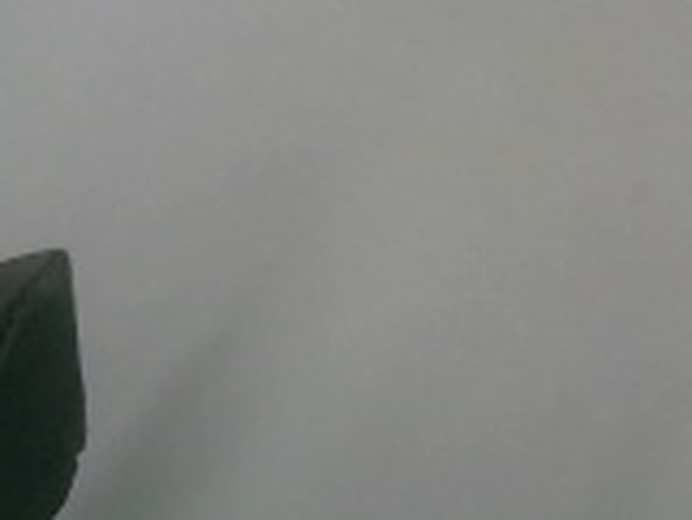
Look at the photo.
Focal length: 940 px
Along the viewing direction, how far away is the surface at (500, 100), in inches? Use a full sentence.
The surface at (500, 100) has a depth from the camera of 7.8 inches.
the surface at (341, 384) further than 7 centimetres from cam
Yes.
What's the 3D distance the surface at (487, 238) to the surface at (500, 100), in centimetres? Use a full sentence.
The segment joining the surface at (487, 238) and the surface at (500, 100) has a length of 3.2 centimetres.
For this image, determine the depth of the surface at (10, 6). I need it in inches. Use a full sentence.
The estimated depth of the surface at (10, 6) from the camera is 6.8 inches.
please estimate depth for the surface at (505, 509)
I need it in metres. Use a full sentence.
The surface at (505, 509) appears at a camera distance of 0.168 metres.
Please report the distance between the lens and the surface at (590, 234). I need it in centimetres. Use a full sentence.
The surface at (590, 234) appears at a camera distance of 19.4 centimetres.
